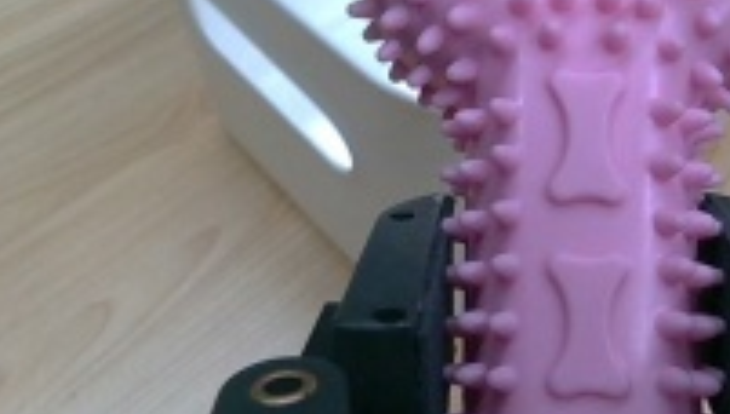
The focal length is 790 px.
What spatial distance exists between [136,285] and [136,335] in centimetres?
2.2

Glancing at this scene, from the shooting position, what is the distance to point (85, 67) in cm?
39.0

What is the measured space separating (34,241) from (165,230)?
50 mm

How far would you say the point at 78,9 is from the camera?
1.348 feet

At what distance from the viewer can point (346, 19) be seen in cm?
38.3

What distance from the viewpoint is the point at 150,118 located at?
374mm

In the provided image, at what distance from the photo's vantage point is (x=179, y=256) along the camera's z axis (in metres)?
0.34

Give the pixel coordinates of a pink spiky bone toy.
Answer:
(586,197)

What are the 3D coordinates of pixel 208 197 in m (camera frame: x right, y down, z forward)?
(-0.064, -0.004, 0.350)

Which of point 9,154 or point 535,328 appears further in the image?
point 9,154

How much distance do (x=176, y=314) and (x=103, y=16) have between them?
16.7 cm

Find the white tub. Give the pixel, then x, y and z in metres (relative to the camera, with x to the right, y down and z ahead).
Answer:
(274,12), at (-0.022, -0.050, 0.209)

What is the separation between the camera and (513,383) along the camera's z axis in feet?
0.23

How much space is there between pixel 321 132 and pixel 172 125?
0.439 ft

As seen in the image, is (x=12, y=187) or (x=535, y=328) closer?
(x=535, y=328)

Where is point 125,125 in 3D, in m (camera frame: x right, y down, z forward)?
(-0.103, -0.036, 0.372)

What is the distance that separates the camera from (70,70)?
0.39 meters

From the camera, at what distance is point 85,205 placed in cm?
35.1

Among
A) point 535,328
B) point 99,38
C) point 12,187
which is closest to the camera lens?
point 535,328
